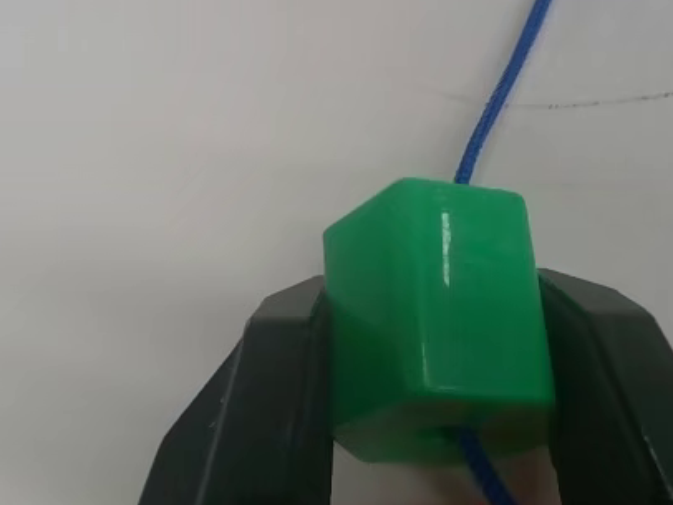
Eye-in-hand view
I'm trying to tell which is farther from the camera, the surface at (640, 194) or the surface at (266, 317). Return JSON. -> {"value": "surface at (640, 194)"}
I'm trying to tell which is farther from the camera, the surface at (474, 429) or the surface at (146, 495). Return JSON. -> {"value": "surface at (474, 429)"}
Does the gap between the lens and the surface at (478, 222) exceed 3.6 cm? Return JSON. -> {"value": true}
How far off is the surface at (522, 283) from whoever took this picture (cm)? No need to be exact. Return JSON. -> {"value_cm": 8}
